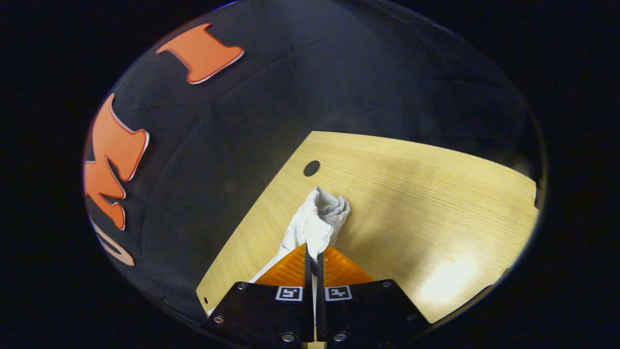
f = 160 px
Work out how far the surface at (400, 188) is from the camera's viewpoint. Report lengths in millimeters. A rough figure will do.
Depth: 237 mm.

Work out how far the surface at (306, 79) is from the camera's viewpoint. Report lengths in millimeters. A rough figure will do.
Depth: 389 mm.

Work out how far the surface at (422, 128) is from the camera's viewpoint. Report lengths in millimeters. A rough figure will do.
Depth: 514 mm.

Work out how far the surface at (314, 108) is from the camera's viewpoint. Report lengths in millimeters. A rough figure will do.
Depth: 483 mm.

Work out how far the surface at (331, 284) is from the camera's viewpoint. Report lengths in millimeters. A rough figure will do.
Depth: 74 mm.

Work out how far the surface at (212, 248) is from the camera's viewpoint. Report lengths in millimeters. A rough figure will do.
Depth: 441 mm.

What depth would a depth sensor at the camera report for the surface at (255, 236) in millimeters? A rough figure will do.
396 mm.

